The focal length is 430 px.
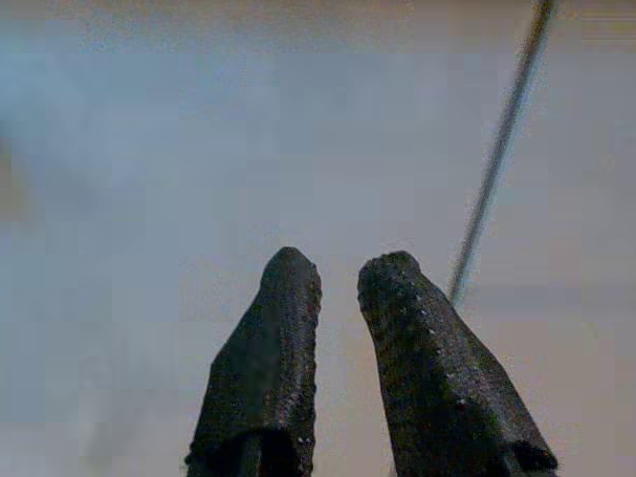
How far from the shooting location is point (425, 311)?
0.240ft

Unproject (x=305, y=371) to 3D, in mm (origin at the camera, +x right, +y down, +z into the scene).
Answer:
(-2, 20, 65)

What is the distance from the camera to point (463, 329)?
72 millimetres

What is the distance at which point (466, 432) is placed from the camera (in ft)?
0.192

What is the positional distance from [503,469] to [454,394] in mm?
11

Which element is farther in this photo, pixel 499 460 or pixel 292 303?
pixel 292 303

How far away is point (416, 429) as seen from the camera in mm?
68

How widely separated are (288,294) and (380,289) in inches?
0.85

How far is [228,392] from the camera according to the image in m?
0.062

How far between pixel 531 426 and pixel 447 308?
23 millimetres

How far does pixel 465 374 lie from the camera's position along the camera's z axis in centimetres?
6.3

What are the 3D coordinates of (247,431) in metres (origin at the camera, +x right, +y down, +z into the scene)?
(-0.009, 0.026, 0.056)

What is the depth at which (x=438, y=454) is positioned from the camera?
0.063 m

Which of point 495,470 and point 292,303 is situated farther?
point 292,303

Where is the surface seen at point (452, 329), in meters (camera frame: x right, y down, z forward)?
(0.022, 0.015, 0.070)

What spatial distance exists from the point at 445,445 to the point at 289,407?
24 millimetres

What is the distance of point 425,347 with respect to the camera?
6.8 cm

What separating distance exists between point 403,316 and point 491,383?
19 millimetres

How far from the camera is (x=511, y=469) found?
5.4 centimetres
